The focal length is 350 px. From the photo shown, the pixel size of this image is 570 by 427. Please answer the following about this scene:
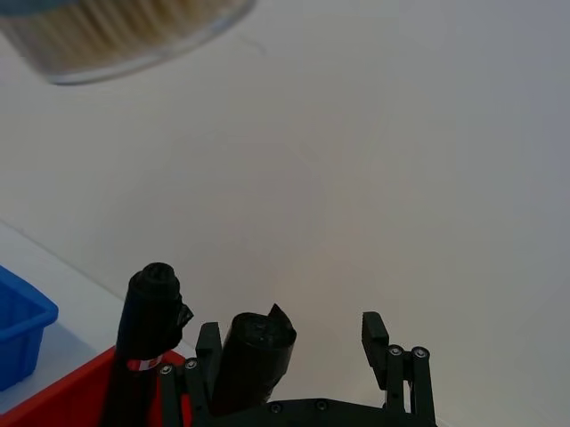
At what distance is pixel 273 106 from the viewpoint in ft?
1.11

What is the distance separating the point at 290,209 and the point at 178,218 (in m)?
0.14

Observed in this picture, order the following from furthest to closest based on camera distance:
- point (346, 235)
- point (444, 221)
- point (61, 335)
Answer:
point (61, 335) > point (346, 235) > point (444, 221)

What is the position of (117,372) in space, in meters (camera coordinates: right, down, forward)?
(-0.130, 0.125, 0.273)

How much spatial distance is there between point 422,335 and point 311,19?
30.7cm

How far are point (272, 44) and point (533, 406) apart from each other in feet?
1.30

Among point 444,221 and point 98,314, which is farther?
point 98,314

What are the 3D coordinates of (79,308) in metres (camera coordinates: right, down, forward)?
(-0.250, 0.116, 0.427)

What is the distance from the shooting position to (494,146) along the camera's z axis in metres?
0.28

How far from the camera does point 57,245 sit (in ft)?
1.61

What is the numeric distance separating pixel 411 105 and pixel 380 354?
8.87 inches

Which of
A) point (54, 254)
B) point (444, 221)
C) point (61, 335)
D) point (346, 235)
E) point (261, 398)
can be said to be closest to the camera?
point (261, 398)

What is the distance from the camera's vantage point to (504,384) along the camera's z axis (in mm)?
303

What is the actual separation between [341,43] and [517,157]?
0.567 feet

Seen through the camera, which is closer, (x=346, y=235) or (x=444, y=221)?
(x=444, y=221)

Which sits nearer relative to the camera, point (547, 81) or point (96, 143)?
point (547, 81)

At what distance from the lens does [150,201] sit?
415 mm

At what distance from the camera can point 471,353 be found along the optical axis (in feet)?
1.01

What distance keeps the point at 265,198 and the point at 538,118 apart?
0.782 feet

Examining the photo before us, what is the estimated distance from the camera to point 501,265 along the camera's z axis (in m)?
0.29

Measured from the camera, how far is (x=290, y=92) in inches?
13.05

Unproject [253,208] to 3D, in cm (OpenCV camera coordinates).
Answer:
(-3.1, -0.6, 36.6)

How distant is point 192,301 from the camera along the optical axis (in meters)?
0.42
